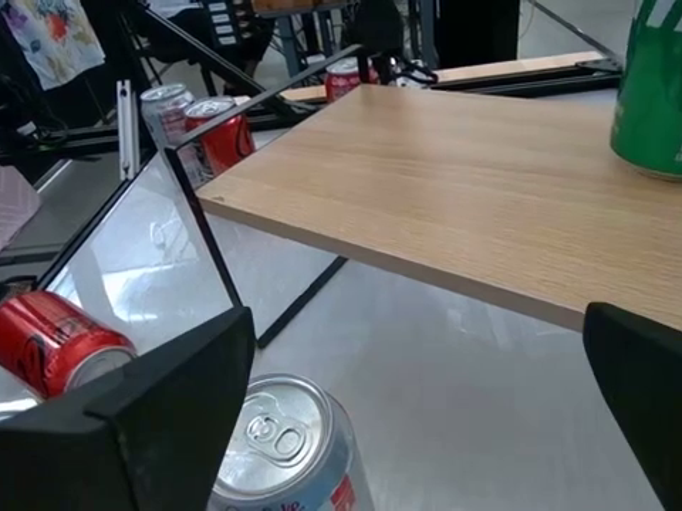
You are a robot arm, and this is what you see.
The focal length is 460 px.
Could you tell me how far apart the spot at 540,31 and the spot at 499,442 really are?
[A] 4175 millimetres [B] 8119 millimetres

[A] 4175 millimetres

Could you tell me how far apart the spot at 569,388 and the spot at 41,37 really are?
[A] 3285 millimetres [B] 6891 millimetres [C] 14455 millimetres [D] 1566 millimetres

[A] 3285 millimetres

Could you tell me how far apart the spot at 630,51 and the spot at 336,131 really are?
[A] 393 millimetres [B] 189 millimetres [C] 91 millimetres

[B] 189 millimetres

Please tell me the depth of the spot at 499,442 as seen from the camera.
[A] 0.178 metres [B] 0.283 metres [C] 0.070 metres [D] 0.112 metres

[B] 0.283 metres

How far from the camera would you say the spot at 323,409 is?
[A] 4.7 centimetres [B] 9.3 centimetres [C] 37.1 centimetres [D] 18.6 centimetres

[D] 18.6 centimetres

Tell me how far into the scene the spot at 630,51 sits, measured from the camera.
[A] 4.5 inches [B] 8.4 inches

[B] 8.4 inches

